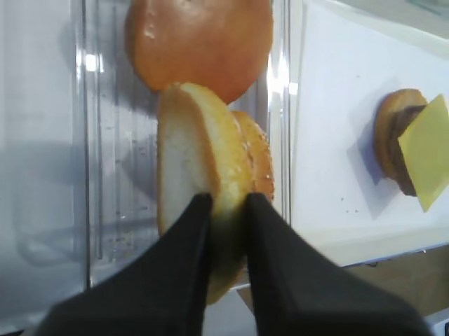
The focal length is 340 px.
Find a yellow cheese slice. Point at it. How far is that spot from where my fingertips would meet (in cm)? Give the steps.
Where the fingertips would meet: pixel (228, 230), depth ~ 12.1 cm
Yellow cheese slice: pixel (424, 140), depth ~ 33.2 cm
Forward = object depth - fingertip depth = 33.2 - 12.1 = 21.1 cm
Right of the fingertips ~ 19.0 cm
Down from the fingertips ~ -3.9 cm
Total distance = sqrt(forward**2 + right**2 + down**2) = sqrt(21.1**2 + 19.0**2 + (-3.9)**2) = 28.7 cm
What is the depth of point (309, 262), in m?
0.074
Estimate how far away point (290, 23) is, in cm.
29.9
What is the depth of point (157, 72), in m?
0.203
